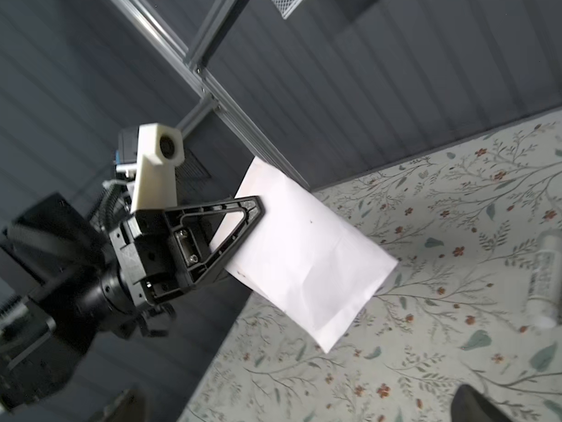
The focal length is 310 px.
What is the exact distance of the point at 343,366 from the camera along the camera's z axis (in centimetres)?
42.7

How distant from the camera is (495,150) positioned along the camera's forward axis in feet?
1.58

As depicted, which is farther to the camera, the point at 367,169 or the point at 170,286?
the point at 367,169

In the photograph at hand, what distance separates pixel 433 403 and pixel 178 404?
0.62 metres

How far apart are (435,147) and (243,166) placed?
514 millimetres

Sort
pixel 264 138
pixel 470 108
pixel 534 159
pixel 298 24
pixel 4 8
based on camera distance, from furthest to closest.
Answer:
pixel 264 138, pixel 4 8, pixel 298 24, pixel 470 108, pixel 534 159

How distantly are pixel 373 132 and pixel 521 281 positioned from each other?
455 mm

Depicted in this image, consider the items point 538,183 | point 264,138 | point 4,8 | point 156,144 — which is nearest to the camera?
point 156,144

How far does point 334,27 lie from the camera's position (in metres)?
0.58

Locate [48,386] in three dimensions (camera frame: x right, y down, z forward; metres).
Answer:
(-0.200, 0.143, 0.273)

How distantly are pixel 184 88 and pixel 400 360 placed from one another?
796 mm

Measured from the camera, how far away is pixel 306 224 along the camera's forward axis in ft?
0.74

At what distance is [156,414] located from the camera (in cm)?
70.0

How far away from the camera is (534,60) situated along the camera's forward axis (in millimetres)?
448

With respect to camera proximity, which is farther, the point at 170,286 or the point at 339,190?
the point at 339,190

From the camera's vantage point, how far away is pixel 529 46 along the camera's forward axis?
43.9 cm

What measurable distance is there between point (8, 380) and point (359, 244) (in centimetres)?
30.8

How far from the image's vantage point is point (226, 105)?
0.88 m

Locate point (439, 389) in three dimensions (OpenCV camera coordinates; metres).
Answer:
(0.171, 0.181, 0.315)

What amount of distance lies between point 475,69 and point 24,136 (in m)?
0.85

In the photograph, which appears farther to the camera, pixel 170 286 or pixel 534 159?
pixel 534 159

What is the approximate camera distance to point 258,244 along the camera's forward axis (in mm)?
244

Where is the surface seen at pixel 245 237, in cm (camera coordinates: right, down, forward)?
(-2.7, 2.0, 24.4)
